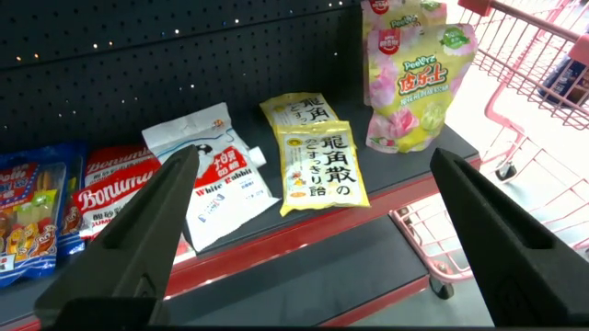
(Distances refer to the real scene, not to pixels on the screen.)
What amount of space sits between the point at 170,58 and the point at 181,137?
0.431ft

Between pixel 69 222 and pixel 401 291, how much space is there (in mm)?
727

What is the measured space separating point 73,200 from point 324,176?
376 millimetres

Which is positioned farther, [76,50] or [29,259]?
[76,50]

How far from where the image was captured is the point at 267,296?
2.420 feet

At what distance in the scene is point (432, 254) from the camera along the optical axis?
2.710 ft

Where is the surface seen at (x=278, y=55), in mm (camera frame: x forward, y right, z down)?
(563, -25, -217)

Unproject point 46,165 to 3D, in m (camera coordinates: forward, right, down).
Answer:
(0.472, -0.383, -0.011)

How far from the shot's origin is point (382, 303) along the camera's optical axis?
0.76 m

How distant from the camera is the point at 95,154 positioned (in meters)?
0.53

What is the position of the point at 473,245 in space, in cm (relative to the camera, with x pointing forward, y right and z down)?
(10.3, 6.2, 2.5)

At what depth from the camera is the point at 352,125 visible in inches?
22.84

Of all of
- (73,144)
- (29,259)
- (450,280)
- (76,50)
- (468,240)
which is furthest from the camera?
(450,280)

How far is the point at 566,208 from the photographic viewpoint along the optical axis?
1.10m

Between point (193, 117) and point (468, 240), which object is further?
point (193, 117)

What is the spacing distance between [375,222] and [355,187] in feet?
1.50

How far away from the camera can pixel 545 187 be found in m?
1.16

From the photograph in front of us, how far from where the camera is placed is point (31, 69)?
0.43 m

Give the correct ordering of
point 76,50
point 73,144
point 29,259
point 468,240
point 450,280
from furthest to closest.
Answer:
point 450,280 → point 73,144 → point 76,50 → point 29,259 → point 468,240

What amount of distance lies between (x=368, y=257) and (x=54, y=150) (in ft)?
2.35

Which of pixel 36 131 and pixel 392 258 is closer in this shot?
pixel 36 131

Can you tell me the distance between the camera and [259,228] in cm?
42.8

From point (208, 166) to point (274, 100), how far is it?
0.23 m
